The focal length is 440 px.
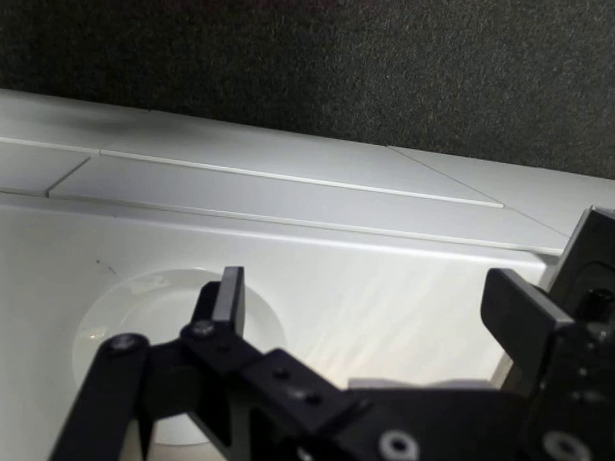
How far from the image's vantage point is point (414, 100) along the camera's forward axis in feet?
4.300

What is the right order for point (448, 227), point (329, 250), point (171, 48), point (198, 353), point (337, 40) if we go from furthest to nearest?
point (337, 40)
point (171, 48)
point (448, 227)
point (329, 250)
point (198, 353)

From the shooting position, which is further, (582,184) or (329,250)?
(582,184)

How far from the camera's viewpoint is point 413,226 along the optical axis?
0.487 meters

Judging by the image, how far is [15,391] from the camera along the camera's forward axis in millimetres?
383

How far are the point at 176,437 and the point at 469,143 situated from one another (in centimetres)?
125.0

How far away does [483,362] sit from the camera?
47.9 cm

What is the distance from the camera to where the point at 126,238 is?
0.352 m

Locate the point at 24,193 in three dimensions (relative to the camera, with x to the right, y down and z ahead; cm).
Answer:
(-24.9, -3.2, 36.9)

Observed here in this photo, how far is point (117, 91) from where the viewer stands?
1.133 m

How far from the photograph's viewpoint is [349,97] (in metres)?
1.267

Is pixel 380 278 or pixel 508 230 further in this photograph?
pixel 508 230

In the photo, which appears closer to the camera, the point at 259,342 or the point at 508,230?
the point at 259,342

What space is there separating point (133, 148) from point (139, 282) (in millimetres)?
314

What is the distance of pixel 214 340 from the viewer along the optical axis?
0.109m

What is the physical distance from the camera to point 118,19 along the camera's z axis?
1072 millimetres

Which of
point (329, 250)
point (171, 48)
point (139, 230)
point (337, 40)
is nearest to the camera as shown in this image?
point (139, 230)

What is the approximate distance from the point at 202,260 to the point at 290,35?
97.0cm

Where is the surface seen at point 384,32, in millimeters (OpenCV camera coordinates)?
(208, -544, 1220)

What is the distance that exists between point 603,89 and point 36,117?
1.553 meters

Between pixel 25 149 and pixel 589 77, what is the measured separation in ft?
5.006

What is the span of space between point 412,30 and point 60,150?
3.380ft

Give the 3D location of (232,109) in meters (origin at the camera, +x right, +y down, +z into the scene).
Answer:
(-0.211, -0.338, 1.212)
